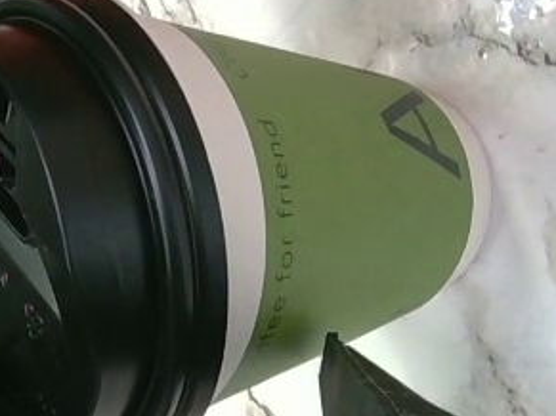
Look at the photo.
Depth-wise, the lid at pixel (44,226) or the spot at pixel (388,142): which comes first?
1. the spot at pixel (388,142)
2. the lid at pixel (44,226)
2.
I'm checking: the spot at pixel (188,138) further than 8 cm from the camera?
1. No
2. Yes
2.
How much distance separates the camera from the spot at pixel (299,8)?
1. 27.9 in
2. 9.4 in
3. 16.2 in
2.
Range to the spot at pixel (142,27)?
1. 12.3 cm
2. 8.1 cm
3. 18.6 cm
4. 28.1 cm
1.
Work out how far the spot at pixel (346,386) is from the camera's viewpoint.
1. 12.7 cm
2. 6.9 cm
1.
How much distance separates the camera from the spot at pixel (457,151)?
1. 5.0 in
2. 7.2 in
2.
